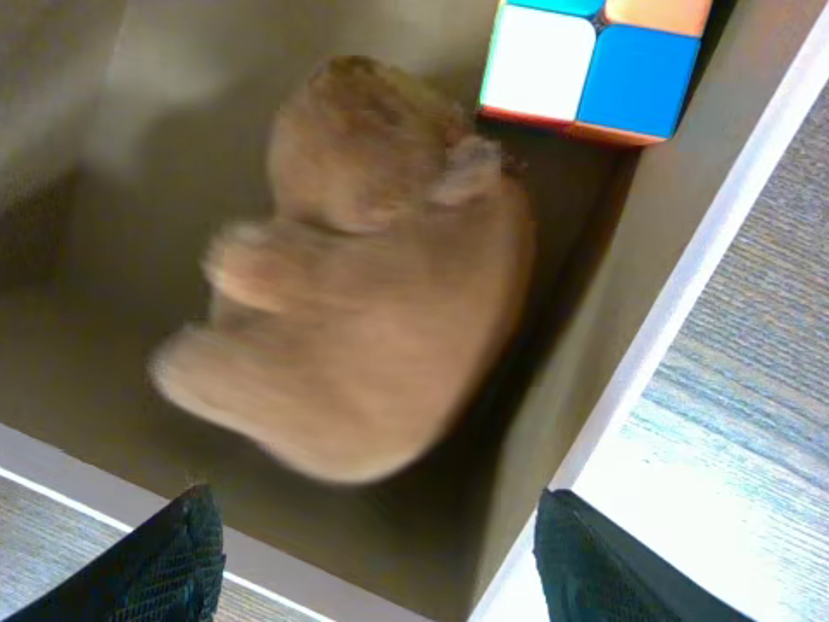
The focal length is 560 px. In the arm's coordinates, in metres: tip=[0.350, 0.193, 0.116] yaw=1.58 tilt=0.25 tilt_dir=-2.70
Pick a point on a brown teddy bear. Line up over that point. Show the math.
Brown teddy bear: pixel (373, 284)
Going straight down, the gripper lands at: (406, 405)
Offset right in the image ≈ -0.008 m
Offset up in the image ≈ 0.031 m
Image right, in the arm's axes = (cos(yaw), sin(yaw)) = (cos(1.58), sin(1.58)) = (-0.009, 1.000)
Image up, in the arm's axes = (-sin(yaw), cos(yaw)) = (-1.000, -0.009)
Move = offset right · image right + offset up · image up = -0.008 · (-0.009, 1.000) + 0.031 · (-1.000, -0.009) = (-0.031, -0.008) m
New position = tip + move = (0.350, 0.193) + (-0.031, -0.008) = (0.319, 0.185) m
Length of the move = √((-0.031)² + (-0.008)²) = 0.032 m
Lined up already (within 0.02 m)? 0.032 ≥ 0.02, so no
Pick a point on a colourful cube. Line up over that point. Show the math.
Colourful cube: pixel (584, 80)
Going straight down, the gripper lands at: (406, 405)
Offset right in the image ≈ 0.043 m
Offset up in the image ≈ 0.082 m
Image right, in the arm's axes = (cos(yaw), sin(yaw)) = (cos(1.58), sin(1.58)) = (-0.009, 1.000)
Image up, in the arm's axes = (-sin(yaw), cos(yaw)) = (-1.000, -0.009)
Move = offset right · image right + offset up · image up = 0.043 · (-0.009, 1.000) + 0.082 · (-1.000, -0.009) = (-0.082, 0.042) m
New position = tip + move = (0.350, 0.193) + (-0.082, 0.042) = (0.268, 0.235) m
Length of the move = √((-0.082)² + 0.042²) = 0.092 m
Lined up already (within 0.02 m)? 0.092 ≥ 0.02, so no
